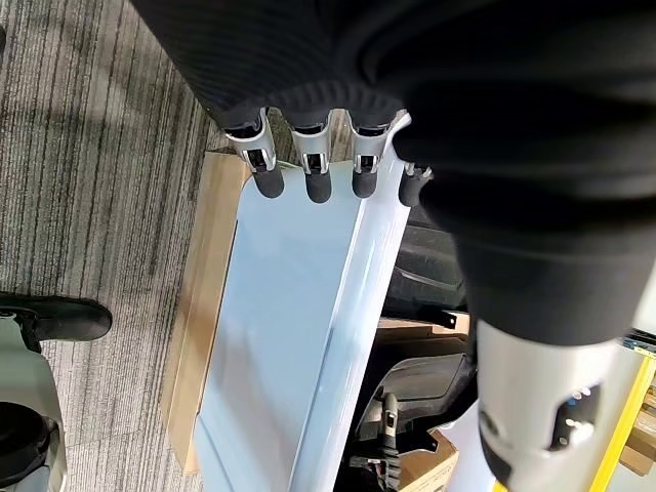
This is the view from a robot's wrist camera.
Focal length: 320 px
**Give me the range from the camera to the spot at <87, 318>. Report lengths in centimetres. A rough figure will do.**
51

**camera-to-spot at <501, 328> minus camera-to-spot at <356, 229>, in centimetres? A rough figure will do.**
-12

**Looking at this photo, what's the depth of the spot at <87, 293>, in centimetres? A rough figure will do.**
52

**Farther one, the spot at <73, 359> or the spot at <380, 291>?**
spot at <73, 359>

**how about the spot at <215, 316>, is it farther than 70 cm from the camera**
no

